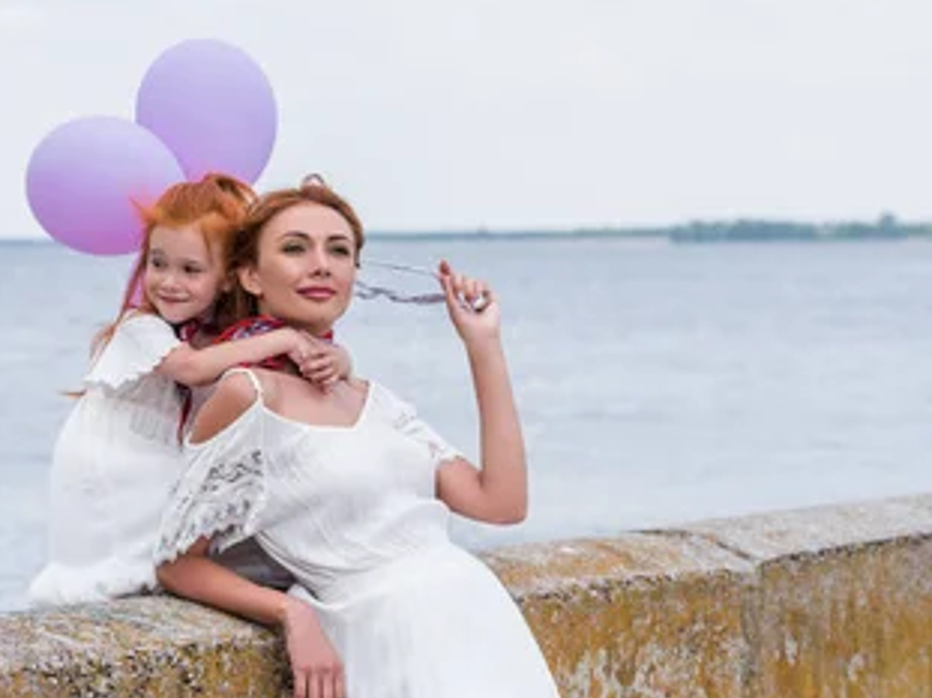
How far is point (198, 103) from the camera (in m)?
4.17
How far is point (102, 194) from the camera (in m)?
3.93
